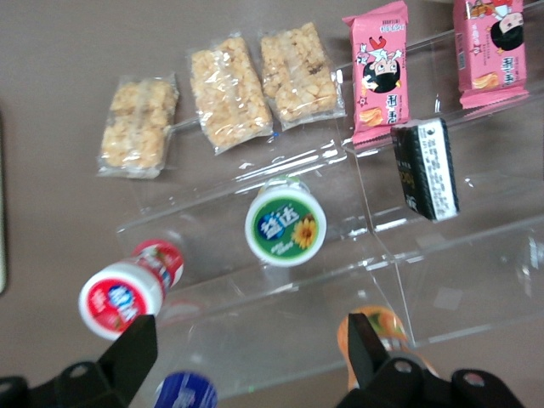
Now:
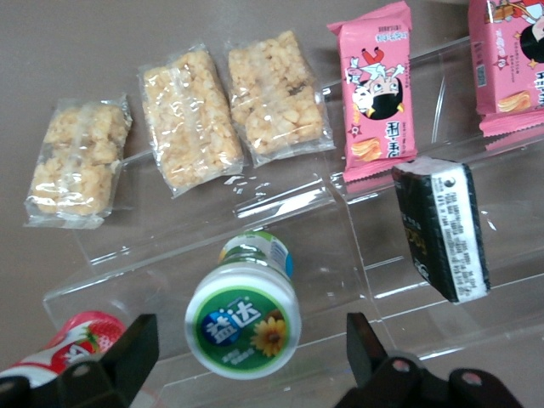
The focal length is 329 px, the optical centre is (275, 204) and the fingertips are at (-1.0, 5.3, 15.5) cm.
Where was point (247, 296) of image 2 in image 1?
[290, 203]
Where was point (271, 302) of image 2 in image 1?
[306, 208]
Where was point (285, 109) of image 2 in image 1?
[307, 84]
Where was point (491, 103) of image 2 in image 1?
[469, 81]
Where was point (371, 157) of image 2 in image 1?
[374, 123]
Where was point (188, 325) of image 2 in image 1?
[248, 224]
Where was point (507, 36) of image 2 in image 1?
[480, 29]
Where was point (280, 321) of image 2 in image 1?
[312, 222]
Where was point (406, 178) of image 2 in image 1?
[401, 132]
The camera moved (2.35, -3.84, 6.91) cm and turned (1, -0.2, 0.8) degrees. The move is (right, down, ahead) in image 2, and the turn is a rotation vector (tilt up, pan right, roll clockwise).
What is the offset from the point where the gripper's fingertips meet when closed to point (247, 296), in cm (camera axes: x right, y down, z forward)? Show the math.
In image 1: (290, 203)
Lens distortion: small
With the camera's turn undone = (290, 203) rotated by (-1, 0.2, -0.8) degrees = (291, 209)
Parallax in y = 209 - 296 = -87 px
Pixels from centre = 209 - 204 = 5 px
Depth = (focal length * move down - pixels from centre * move ahead) / parallax = (329 * (-3.84) - 5 * 6.91) / (-87) = (-1263.36 - 34.55) / (-87) = -1297.91 / (-87) = 14.9 cm
Right of the camera = (x - centre x) * depth / focal length = (247 - 275) * 14.9 / 329 = -1.3 cm
Down from the camera = (y - centre y) * depth / focal length = (296 - 204) * 14.9 / 329 = 4.2 cm
From the fingertips = (right, down, depth) - fingertips = (-1.3, 4.2, 14.9) - (-1.0, 5.3, 15.5) = (-0.3, -1.1, -0.6) cm
Is that point where the fingertips would close? maybe
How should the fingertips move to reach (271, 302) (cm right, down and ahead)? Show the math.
In image 1: (306, 208)
Lens distortion: small
With the camera's turn undone = (306, 208) rotated by (-1, 0.2, -0.8) degrees = (307, 213)
Parallax in y = 213 - 302 = -89 px
Pixels from centre = 213 - 204 = 9 px
Depth = (focal length * move down - pixels from centre * move ahead) / parallax = (329 * (-3.84) - 9 * 6.91) / (-89) = (-1263.36 - 62.19) / (-89) = -1325.55 / (-89) = 14.9 cm
Right of the camera = (x - centre x) * depth / focal length = (271 - 275) * 14.9 / 329 = -0.2 cm
Down from the camera = (y - centre y) * depth / focal length = (302 - 204) * 14.9 / 329 = 4.4 cm
From the fingertips = (right, down, depth) - fingertips = (-0.2, 4.4, 14.9) - (-1.0, 5.3, 15.5) = (0.8, -0.9, -0.6) cm
Is that point where the fingertips would close? yes
